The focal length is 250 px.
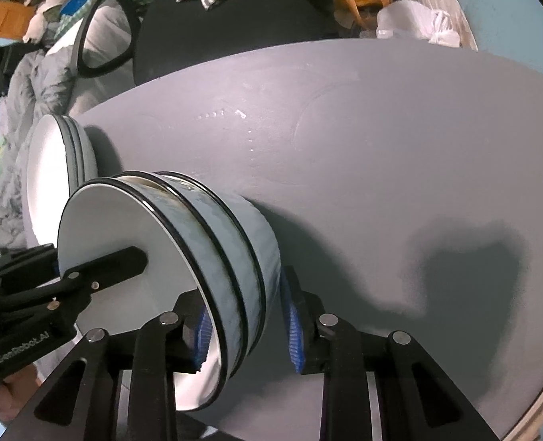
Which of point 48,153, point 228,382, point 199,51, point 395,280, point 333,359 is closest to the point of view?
point 333,359

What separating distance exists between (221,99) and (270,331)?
0.541 feet

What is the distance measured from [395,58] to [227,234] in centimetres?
13.7

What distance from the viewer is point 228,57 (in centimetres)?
14.3

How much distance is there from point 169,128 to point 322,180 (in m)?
0.120

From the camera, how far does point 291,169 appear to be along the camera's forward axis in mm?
142

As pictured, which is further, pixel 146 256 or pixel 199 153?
pixel 199 153

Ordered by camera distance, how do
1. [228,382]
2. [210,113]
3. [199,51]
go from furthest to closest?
[199,51] > [228,382] > [210,113]

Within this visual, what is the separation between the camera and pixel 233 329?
0.075m

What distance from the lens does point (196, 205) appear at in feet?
0.277

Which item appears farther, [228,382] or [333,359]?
[228,382]

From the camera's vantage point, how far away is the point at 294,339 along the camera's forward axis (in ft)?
0.252

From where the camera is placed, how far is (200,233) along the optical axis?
0.078 m

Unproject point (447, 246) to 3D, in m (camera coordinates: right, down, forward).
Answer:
(0.104, 0.016, 0.117)

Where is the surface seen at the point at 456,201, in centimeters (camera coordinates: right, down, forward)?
(10.7, -1.0, 11.2)

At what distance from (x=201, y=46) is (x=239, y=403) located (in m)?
0.558

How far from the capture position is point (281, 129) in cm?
14.1

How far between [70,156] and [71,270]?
120mm

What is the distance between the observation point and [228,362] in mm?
70

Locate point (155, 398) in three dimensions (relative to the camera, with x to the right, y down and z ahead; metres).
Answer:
(-0.026, 0.042, 0.041)

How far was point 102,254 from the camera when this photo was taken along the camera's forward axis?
0.114 m

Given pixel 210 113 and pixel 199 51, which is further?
pixel 199 51

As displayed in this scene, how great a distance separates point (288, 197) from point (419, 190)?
0.078m
